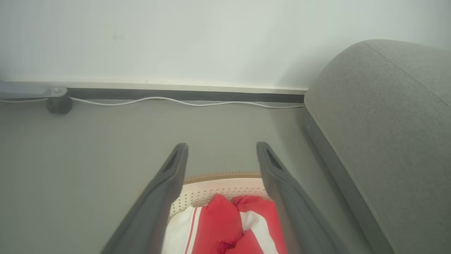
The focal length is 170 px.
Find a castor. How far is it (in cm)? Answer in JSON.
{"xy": [59, 104], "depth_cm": 50.0}
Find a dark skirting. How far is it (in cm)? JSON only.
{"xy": [183, 94], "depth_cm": 63.8}
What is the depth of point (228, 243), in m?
0.30
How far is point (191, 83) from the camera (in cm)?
61.8
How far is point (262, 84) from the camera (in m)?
0.68
